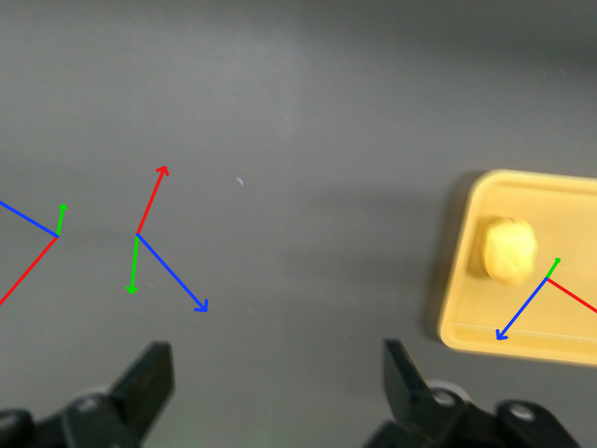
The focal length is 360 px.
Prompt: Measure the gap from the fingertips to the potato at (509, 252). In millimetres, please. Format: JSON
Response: {"estimate_mm": 398}

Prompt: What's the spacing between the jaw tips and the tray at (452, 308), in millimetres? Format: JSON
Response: {"estimate_mm": 412}

